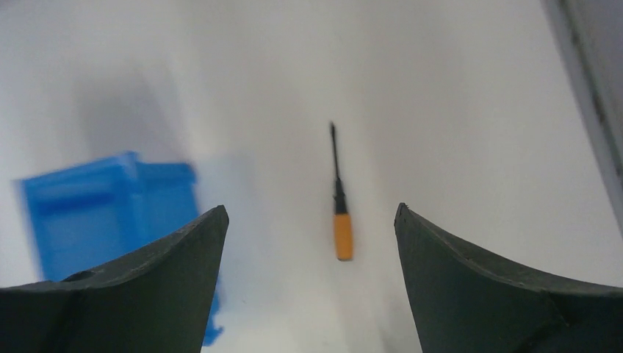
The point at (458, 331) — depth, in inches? Roughly 3.4in from the viewpoint.
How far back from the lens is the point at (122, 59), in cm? Around 47.6cm.
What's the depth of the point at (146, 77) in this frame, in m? Maybe 0.467m.
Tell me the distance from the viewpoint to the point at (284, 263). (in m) It's roughly 0.426m from the lens.
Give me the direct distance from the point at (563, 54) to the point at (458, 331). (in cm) 41.8cm or so.
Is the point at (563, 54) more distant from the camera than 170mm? Yes
